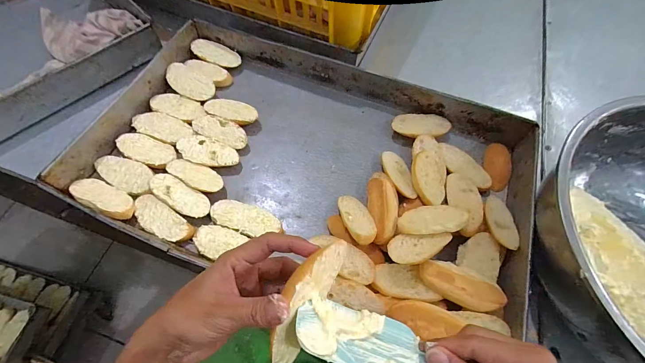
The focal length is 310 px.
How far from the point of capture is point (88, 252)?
1010 mm

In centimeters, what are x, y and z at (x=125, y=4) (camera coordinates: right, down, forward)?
(-40.5, -36.3, 63.0)

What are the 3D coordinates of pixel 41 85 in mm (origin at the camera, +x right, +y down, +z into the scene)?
(-429, -147, 469)

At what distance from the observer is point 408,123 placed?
0.497 m

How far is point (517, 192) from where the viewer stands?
43.8cm

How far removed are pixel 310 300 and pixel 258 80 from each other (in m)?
0.439

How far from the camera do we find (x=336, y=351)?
0.201 meters

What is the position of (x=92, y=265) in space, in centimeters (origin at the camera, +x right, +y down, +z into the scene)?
(-75.3, 27.5, 100.6)

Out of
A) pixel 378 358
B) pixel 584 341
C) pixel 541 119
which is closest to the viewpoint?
pixel 378 358

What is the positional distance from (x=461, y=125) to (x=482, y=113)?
3.6 centimetres

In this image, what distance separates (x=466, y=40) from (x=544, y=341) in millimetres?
551

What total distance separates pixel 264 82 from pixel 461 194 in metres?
0.379

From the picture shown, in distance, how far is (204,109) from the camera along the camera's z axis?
0.500 meters

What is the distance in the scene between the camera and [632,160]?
461 millimetres

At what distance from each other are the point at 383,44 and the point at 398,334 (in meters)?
0.555

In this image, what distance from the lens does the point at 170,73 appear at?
1.690 ft

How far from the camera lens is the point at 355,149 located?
0.499 m

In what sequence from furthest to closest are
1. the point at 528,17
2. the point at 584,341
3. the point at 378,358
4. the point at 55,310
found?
1. the point at 55,310
2. the point at 528,17
3. the point at 584,341
4. the point at 378,358

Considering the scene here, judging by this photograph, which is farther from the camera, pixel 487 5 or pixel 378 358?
pixel 487 5

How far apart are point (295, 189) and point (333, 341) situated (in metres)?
0.281

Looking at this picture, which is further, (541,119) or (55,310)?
(55,310)

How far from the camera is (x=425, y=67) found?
1.979 feet

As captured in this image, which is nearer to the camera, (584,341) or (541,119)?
(584,341)
